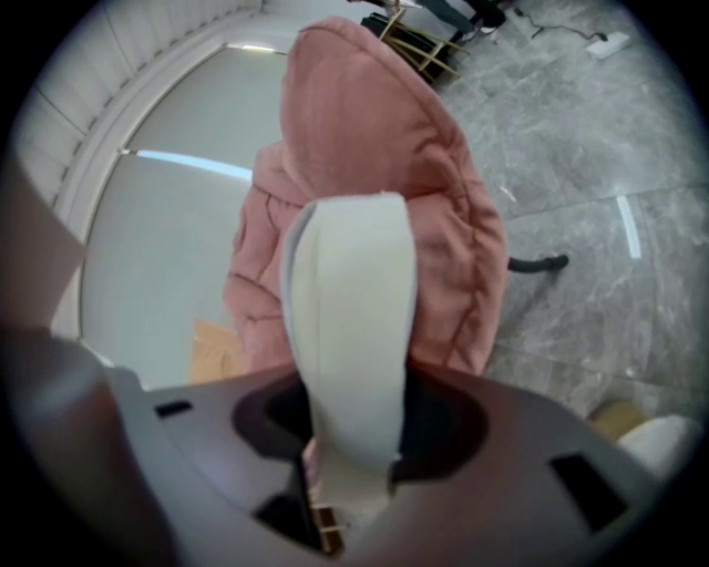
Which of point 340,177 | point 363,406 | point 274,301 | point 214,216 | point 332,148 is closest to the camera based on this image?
point 363,406

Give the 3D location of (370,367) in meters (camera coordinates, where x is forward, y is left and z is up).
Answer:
(0.070, -0.006, -0.040)

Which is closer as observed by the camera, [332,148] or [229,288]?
[332,148]

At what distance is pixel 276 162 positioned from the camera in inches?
14.98

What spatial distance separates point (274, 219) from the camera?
54.2 centimetres

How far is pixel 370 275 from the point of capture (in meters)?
0.075

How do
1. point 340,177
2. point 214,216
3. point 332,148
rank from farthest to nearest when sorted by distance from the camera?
1. point 214,216
2. point 340,177
3. point 332,148

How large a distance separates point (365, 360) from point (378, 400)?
0.071 feet

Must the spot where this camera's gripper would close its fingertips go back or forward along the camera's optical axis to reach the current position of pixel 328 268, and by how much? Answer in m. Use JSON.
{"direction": "back", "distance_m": 0.031}

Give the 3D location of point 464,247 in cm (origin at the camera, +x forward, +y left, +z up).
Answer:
(10.7, -7.6, 2.2)

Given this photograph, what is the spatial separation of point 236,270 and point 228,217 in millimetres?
541

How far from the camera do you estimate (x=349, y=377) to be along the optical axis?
2.74 inches

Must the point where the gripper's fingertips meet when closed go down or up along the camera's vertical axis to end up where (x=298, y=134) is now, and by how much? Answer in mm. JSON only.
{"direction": "up", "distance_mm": 174}

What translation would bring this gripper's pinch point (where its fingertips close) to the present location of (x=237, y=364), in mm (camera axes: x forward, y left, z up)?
(573, 601, -383)

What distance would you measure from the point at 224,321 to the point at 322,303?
1.194m

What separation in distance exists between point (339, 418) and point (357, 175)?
0.164m

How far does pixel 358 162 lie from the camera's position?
0.112 meters

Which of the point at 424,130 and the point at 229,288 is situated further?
the point at 229,288

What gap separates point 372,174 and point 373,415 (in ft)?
0.517

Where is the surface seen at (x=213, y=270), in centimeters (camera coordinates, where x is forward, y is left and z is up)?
(85.1, 90.6, 4.9)

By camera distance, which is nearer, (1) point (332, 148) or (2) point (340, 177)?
(1) point (332, 148)

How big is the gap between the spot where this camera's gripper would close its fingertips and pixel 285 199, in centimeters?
55.4

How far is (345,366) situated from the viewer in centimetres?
7.0

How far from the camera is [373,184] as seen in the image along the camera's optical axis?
0.129 metres

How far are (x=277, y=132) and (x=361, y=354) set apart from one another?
1.540 m

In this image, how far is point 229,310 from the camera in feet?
1.860

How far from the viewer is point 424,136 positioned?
8.0 cm
